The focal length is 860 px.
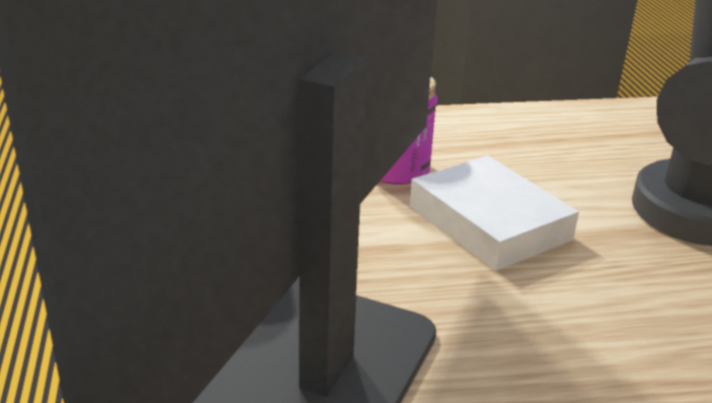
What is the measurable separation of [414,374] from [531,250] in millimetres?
232

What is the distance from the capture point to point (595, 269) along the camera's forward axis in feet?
2.876

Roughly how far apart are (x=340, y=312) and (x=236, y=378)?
0.110m

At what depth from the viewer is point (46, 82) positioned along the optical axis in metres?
0.342

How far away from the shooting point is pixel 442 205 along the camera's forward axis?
0.914m

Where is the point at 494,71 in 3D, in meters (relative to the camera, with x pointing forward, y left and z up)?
(2.744, -0.441, 0.413)

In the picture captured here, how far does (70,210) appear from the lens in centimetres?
37.5

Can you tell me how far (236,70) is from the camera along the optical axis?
19.02 inches

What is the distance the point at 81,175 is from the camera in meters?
0.376

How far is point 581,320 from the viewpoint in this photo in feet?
2.639

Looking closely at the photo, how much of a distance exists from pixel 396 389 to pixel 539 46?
86.28 inches

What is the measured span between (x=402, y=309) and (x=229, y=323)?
0.272m

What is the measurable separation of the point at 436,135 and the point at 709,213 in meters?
0.357

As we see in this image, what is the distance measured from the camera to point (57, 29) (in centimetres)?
34.1

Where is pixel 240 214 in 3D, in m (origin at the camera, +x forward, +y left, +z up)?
(0.530, 0.071, -0.008)

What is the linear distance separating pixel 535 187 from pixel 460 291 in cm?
17.7

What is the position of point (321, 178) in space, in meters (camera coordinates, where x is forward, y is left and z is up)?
(0.590, 0.024, 0.016)

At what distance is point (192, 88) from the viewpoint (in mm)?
444
